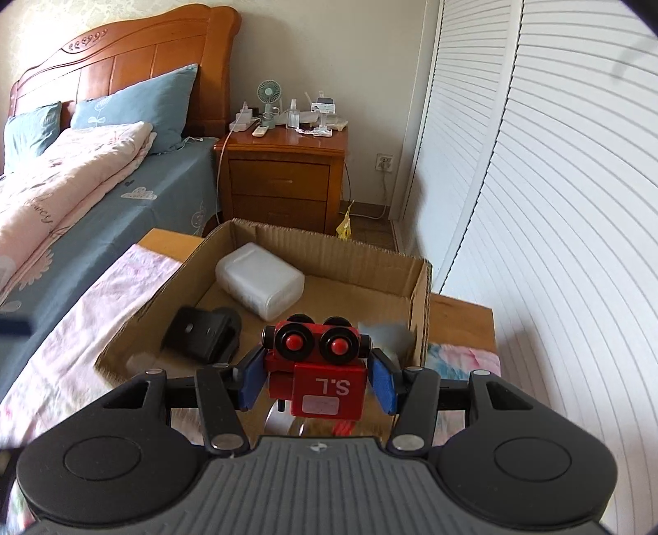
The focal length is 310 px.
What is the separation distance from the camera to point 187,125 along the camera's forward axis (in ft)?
3.574

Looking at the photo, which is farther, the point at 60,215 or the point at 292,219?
the point at 292,219

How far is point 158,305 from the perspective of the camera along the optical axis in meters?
0.273

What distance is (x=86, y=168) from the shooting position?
26.31 inches

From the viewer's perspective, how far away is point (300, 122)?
115.1 cm

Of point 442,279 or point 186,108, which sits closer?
point 442,279

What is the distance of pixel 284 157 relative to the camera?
1.012m

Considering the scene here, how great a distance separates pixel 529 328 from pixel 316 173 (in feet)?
2.861

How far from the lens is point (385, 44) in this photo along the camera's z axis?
0.998 metres

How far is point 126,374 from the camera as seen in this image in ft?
0.728

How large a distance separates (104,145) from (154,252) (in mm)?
750

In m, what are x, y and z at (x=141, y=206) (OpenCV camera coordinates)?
(-0.483, -0.203, 0.712)

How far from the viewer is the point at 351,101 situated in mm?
1201

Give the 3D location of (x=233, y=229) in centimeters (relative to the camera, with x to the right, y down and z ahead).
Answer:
(-11.1, -6.7, 37.9)

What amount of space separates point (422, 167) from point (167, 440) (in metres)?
1.337

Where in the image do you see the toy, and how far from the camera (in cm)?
(314, 372), 11.3 cm

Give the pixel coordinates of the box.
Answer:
[420, 295]

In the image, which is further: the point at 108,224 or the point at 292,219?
the point at 292,219

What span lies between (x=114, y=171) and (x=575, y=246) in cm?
115.6
